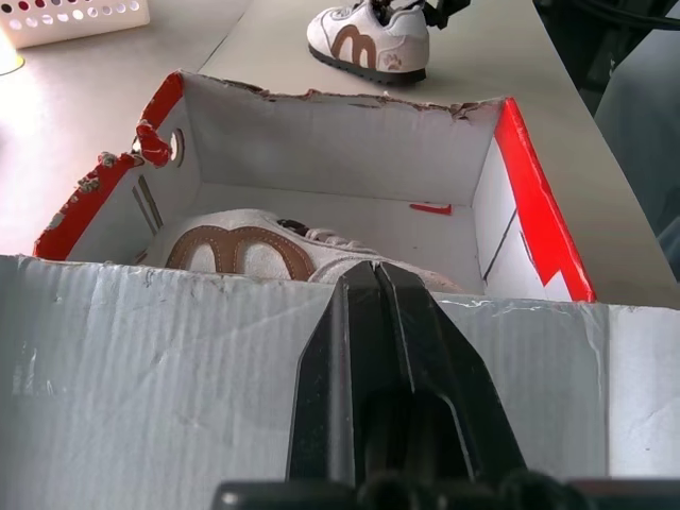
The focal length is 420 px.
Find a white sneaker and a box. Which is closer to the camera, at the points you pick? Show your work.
White sneaker: at (369, 39), depth ≈ 34.2 cm
Box: at (440, 186), depth ≈ 24.5 cm
Compare the depths: 24.5 < 34.2
Closer to the camera: box
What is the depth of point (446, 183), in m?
0.243
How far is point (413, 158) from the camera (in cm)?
23.4
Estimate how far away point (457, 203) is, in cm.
25.2
